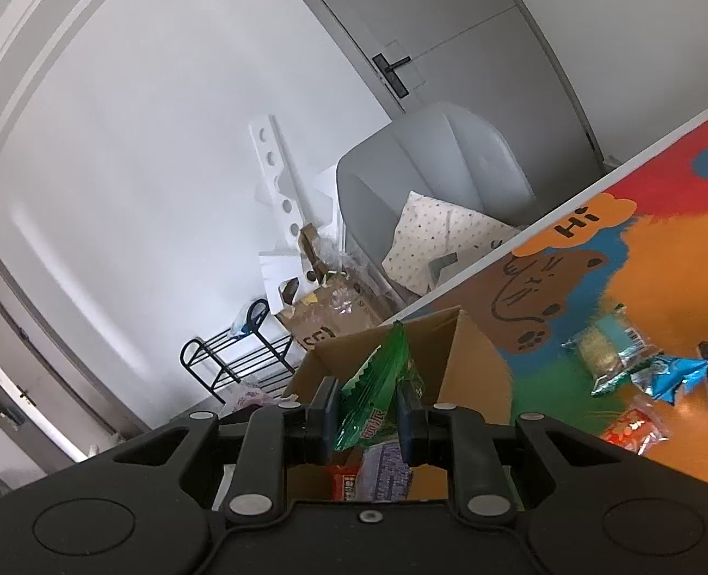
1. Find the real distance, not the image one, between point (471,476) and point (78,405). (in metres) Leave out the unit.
3.08
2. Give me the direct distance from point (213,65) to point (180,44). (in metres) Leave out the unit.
0.22
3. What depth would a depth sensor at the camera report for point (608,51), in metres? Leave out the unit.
1.13
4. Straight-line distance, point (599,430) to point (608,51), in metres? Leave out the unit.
1.56
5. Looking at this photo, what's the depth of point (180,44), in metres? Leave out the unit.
1.60
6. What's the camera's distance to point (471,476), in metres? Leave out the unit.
0.06
